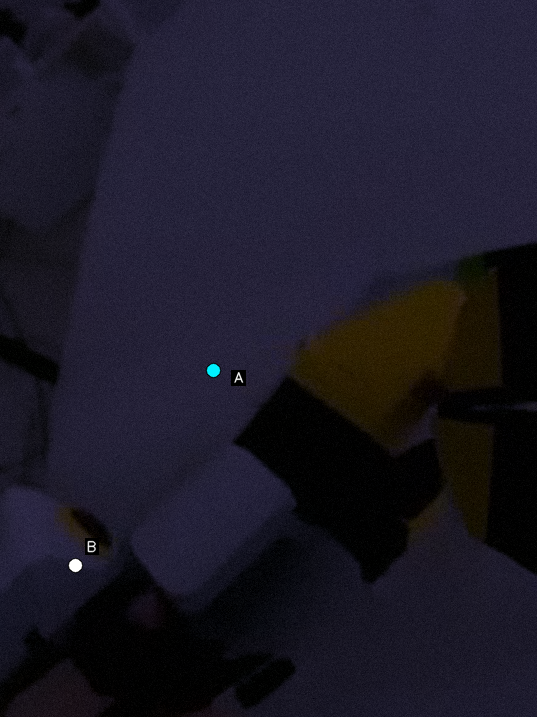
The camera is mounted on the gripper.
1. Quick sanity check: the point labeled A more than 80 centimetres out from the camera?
no
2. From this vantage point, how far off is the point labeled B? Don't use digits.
thirteen centimetres
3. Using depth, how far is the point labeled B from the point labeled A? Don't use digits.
twenty-two centimetres
